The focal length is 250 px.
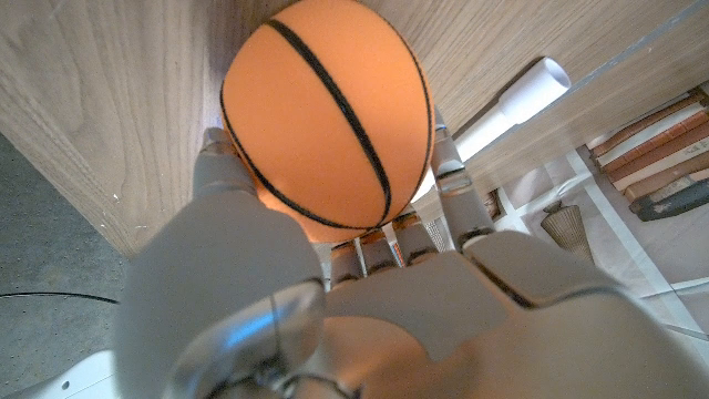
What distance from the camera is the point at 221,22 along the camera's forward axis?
129mm

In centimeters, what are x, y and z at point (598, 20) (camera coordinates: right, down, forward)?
(19.8, -13.5, 19.5)

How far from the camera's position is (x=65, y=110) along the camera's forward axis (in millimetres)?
151

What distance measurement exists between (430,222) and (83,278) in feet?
3.304

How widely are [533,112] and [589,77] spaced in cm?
10.5

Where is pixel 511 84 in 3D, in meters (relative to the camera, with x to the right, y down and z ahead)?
(0.158, -0.108, 0.241)

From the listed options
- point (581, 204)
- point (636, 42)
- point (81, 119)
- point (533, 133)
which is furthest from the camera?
point (581, 204)

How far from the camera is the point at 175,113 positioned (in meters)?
0.173

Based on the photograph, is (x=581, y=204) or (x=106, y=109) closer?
(x=106, y=109)

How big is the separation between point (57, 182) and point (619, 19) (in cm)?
47.7

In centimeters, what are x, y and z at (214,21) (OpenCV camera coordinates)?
(-7.0, -8.8, 12.8)

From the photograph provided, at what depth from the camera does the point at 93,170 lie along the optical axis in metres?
0.202

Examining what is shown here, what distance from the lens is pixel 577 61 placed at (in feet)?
0.767

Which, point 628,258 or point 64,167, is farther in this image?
point 628,258

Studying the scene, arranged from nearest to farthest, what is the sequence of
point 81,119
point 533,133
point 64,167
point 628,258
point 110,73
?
1. point 110,73
2. point 81,119
3. point 64,167
4. point 533,133
5. point 628,258

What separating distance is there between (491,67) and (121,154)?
1.017ft

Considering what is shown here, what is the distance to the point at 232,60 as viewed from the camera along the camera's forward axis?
14.8 cm

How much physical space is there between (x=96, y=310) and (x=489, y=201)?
107.5 cm

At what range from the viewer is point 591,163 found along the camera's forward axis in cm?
45.4

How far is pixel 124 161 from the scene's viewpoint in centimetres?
20.2

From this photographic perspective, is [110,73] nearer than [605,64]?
Yes

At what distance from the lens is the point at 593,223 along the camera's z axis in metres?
0.452

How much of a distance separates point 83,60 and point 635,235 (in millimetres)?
680
